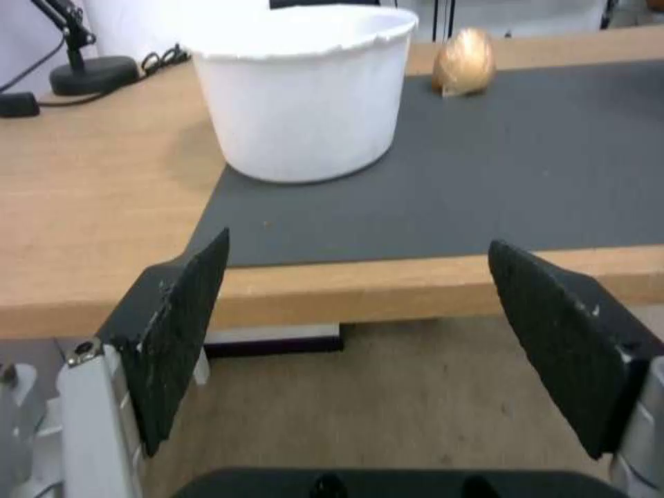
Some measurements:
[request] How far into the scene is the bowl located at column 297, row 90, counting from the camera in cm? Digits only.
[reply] 26
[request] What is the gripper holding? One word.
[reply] Nothing
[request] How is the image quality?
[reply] Bright but slightly blurry
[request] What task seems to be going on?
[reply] A robot gripper seems to be approaching a table, perhaps to pick up one of the items on it.
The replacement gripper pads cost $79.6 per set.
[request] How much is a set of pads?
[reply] $79.6 per set
